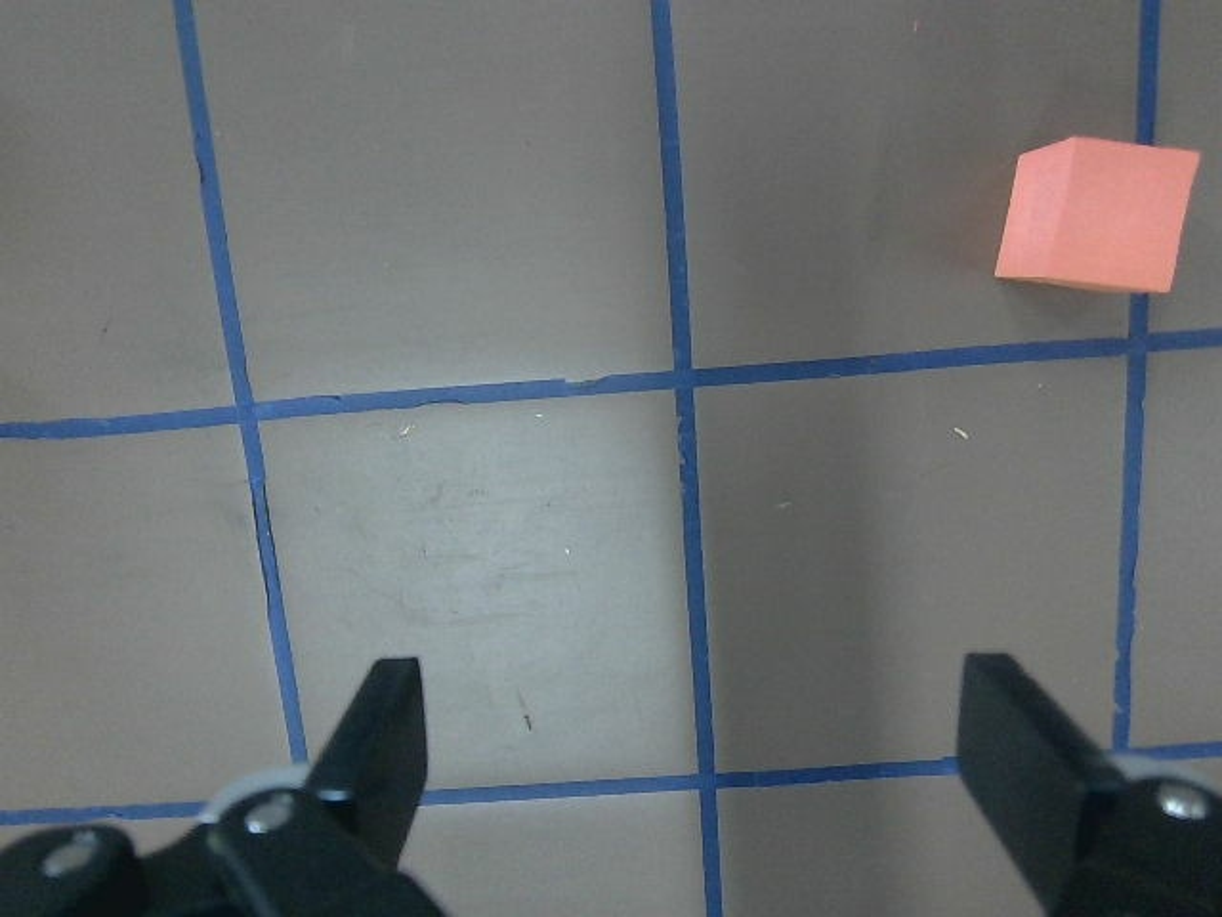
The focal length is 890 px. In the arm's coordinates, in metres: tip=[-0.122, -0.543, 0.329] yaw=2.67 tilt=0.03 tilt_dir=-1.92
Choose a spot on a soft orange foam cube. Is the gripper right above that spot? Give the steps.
Soft orange foam cube: pixel (1096, 205)
Going straight down, the gripper lands at: (664, 420)
Error right in the image ≈ 0.194 m
Error up in the image ≈ 0.104 m
Image right, in the arm's axes = (cos(yaw), sin(yaw)) = (cos(2.67), sin(2.67)) = (-0.891, 0.454)
Image up, in the arm's axes = (-sin(yaw), cos(yaw)) = (-0.454, -0.891)
Move = error right × image right + error up × image up = 0.194 × (-0.891, 0.454) + 0.104 × (-0.454, -0.891) = (-0.220, -0.005) m
New position = tip + move = (-0.122, -0.543) + (-0.220, -0.005) = (-0.342, -0.548) m
Length of the move = √((-0.220)² + (-0.005)²) = 0.220 m
Lined up (within 0.02 m)? 0.220 ≥ 0.02, so no
